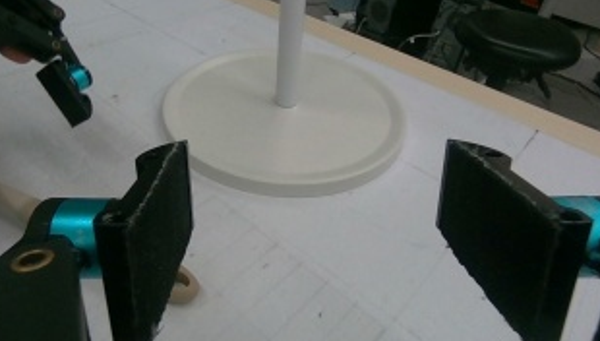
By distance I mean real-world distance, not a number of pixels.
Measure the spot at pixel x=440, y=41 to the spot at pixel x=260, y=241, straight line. Approximately 1614 millimeters.
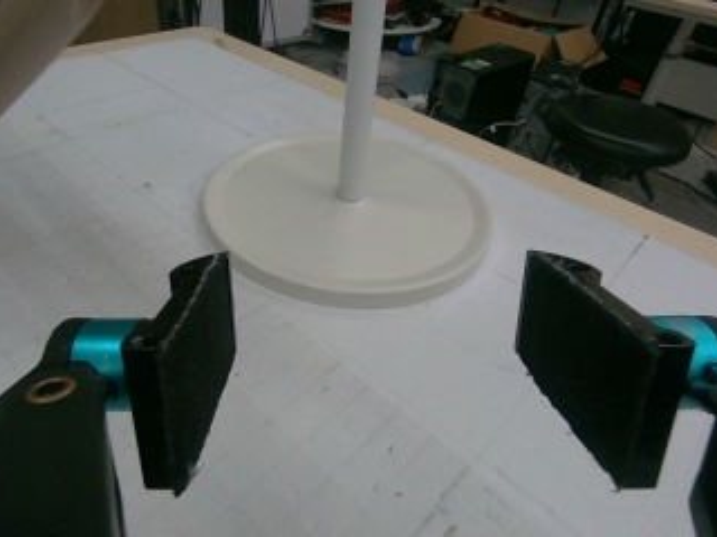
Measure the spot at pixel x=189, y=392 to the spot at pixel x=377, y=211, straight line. Approximately 276 millimeters.
